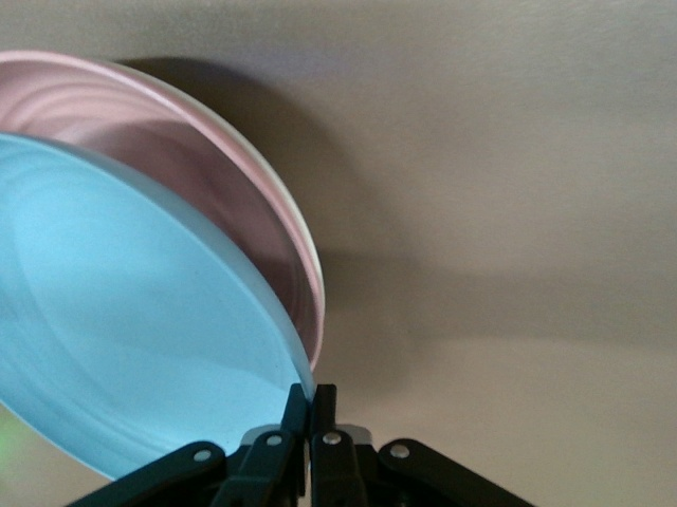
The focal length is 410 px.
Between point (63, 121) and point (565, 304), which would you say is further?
point (565, 304)

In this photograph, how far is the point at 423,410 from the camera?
0.244 m

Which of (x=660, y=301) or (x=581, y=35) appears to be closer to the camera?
(x=581, y=35)

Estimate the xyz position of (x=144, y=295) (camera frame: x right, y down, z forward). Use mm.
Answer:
(-77, 16, 159)

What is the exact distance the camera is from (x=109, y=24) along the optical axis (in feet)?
0.553

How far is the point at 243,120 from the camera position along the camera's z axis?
17.7 cm

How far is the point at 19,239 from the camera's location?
161 millimetres

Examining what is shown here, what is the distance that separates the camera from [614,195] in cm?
16.3

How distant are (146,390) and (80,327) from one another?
40mm

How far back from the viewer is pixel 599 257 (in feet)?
0.579

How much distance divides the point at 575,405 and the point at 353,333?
126 mm

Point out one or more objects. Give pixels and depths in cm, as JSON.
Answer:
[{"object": "beige plate", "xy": [308, 246], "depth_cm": 14.6}, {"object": "pale pink plate", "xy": [191, 158], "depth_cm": 16.5}, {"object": "light blue plate", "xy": [139, 329], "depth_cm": 17.1}]

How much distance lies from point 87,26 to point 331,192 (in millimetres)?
124

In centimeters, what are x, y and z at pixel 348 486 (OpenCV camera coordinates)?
(0.2, 5.1, 8.9)

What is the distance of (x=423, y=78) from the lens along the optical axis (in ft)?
0.511

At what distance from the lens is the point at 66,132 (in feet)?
0.536

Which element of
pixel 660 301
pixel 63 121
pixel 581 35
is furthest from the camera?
pixel 660 301

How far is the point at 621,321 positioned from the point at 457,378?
0.279 ft
